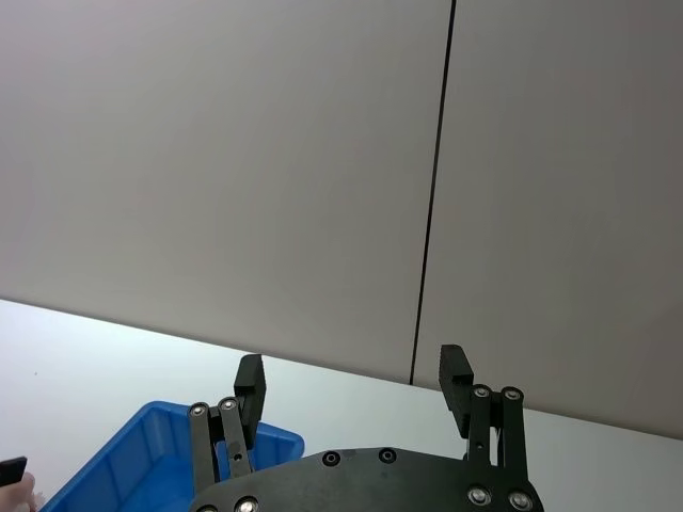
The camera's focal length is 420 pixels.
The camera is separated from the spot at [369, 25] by 0.435 metres.
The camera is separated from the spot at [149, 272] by 0.644 metres.
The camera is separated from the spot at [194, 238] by 0.597 metres.
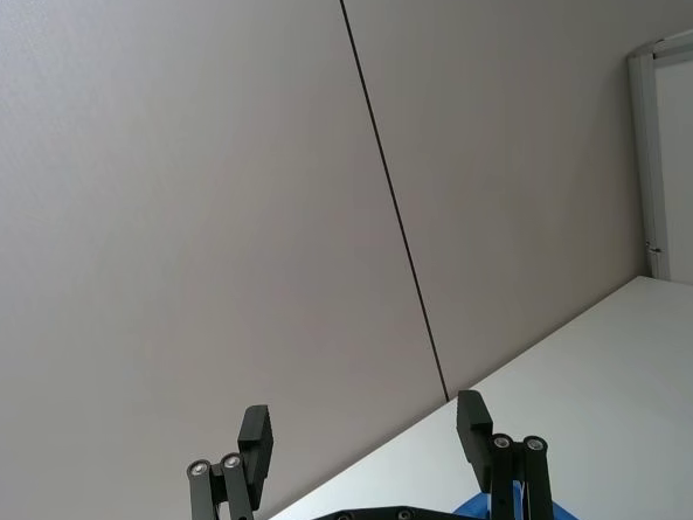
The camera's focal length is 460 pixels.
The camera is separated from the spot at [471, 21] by 0.541 metres.
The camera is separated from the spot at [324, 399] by 0.514 metres.
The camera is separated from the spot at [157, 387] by 0.426 metres.
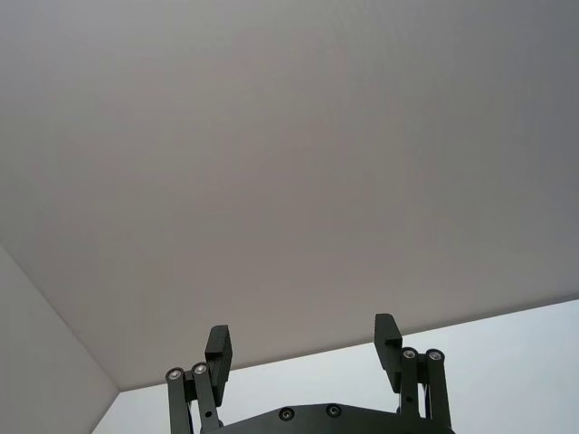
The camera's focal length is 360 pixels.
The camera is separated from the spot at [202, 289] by 0.454 metres.
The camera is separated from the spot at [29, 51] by 0.355 metres.
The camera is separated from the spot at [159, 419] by 0.452 metres.
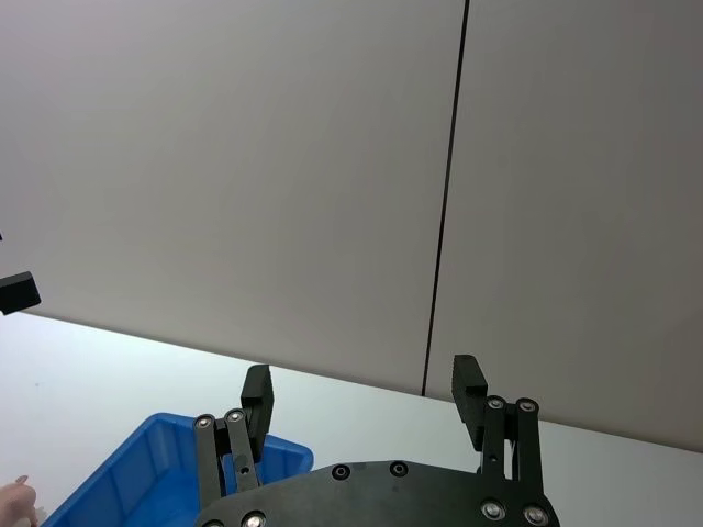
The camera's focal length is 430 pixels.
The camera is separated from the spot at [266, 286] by 0.593 metres.
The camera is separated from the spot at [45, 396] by 0.562 metres.
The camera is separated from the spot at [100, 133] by 0.569 metres.
